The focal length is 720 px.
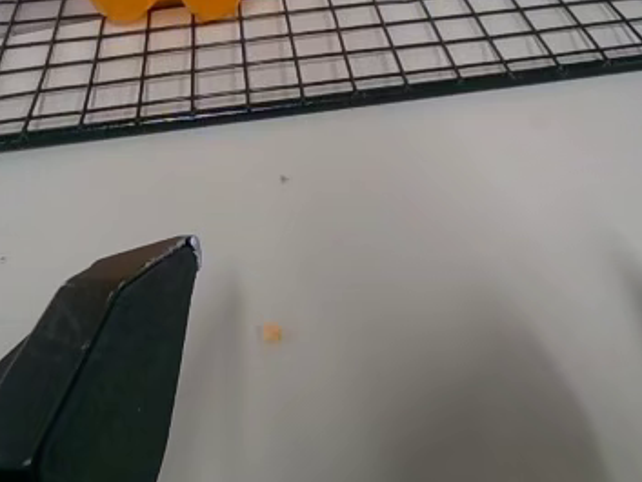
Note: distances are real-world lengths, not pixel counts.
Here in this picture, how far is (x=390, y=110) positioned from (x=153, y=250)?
10.0 centimetres

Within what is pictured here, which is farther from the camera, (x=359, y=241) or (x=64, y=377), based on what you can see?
(x=359, y=241)

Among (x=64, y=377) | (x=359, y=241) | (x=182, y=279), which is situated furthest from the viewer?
(x=359, y=241)

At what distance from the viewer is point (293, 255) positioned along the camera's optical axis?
0.15 m

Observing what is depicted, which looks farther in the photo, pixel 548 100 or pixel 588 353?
pixel 548 100

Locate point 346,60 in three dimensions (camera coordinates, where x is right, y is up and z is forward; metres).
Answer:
(0.007, 0.047, 0.185)

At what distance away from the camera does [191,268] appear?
0.10m

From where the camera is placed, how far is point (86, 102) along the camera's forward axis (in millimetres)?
186

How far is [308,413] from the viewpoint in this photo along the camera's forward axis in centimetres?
12.3

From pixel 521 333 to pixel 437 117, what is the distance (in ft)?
0.23

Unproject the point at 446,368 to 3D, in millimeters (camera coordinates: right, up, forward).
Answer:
(22, -23, 126)

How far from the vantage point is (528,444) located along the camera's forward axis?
114mm

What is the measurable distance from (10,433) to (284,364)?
0.07 meters

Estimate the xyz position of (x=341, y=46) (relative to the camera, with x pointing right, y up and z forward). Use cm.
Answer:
(0.6, 5.2, 19.0)

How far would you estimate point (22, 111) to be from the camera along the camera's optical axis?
18.5 centimetres

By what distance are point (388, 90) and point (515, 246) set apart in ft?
0.18

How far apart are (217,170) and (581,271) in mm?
85

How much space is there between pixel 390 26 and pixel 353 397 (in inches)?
4.49

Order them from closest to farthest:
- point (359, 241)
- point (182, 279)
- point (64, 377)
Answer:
point (64, 377), point (182, 279), point (359, 241)

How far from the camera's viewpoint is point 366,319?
0.14 m

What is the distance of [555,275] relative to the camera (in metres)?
0.14

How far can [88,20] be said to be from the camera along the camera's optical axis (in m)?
0.21
